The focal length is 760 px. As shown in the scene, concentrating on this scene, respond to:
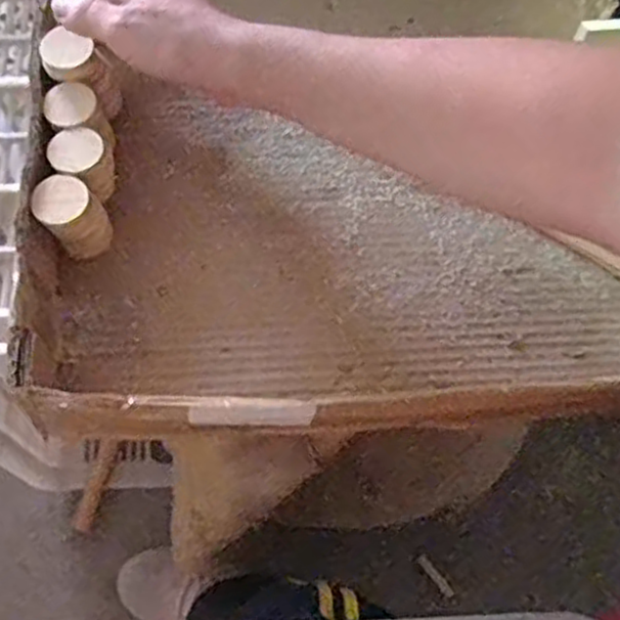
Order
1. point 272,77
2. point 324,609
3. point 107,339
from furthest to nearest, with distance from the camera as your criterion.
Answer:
1. point 324,609
2. point 107,339
3. point 272,77

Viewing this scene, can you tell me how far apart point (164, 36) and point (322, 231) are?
0.554 feet

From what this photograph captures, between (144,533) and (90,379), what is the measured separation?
607 millimetres

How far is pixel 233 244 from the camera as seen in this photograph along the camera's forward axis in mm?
508

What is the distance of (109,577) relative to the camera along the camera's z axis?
99.1cm

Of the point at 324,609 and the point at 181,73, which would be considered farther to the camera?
the point at 324,609

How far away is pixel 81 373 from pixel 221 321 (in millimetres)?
92

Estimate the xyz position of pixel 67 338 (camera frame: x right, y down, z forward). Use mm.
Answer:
(-152, 17, 473)

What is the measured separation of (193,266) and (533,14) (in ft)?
1.167

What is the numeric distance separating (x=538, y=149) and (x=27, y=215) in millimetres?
297

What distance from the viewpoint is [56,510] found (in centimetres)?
100.1

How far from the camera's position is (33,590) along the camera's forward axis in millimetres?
985

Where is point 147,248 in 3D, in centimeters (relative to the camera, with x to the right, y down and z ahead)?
(-10.9, -4.2, 50.7)

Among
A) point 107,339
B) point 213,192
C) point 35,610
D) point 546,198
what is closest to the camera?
point 546,198

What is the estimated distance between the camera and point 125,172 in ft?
1.730

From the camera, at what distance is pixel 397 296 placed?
0.502 meters

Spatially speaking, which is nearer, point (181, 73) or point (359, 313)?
point (181, 73)

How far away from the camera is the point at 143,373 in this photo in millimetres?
468

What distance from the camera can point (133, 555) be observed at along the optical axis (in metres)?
1.002

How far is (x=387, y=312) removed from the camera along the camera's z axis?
0.497m

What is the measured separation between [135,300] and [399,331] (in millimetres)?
172

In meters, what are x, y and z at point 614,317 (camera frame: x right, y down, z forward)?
(0.201, 0.004, 0.514)

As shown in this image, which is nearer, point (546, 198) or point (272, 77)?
point (546, 198)
